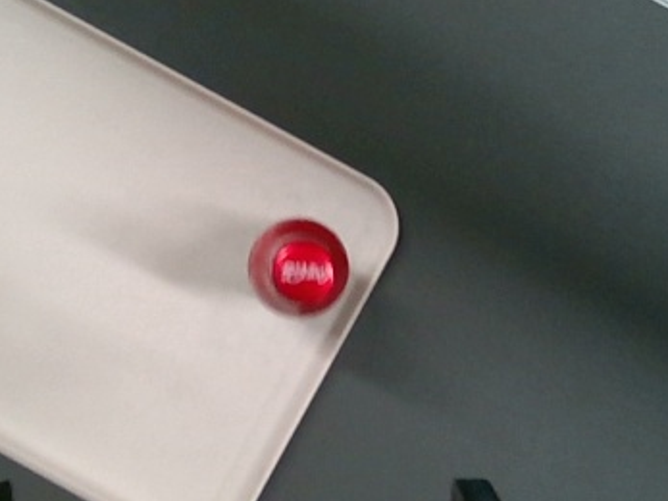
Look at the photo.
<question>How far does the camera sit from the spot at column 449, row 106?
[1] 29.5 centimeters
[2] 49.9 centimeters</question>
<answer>2</answer>
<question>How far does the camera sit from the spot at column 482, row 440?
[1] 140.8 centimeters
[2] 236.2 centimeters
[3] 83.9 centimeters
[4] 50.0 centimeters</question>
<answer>4</answer>
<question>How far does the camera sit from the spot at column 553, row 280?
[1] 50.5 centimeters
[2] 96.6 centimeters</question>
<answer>1</answer>
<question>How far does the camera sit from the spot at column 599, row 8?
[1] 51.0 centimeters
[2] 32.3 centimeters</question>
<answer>1</answer>
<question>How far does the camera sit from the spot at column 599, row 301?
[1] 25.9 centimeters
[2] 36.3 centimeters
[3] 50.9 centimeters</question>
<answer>3</answer>
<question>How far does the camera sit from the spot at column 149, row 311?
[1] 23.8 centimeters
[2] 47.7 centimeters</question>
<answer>2</answer>
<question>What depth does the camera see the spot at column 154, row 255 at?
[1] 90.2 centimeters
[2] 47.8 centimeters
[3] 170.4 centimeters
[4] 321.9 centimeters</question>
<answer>2</answer>
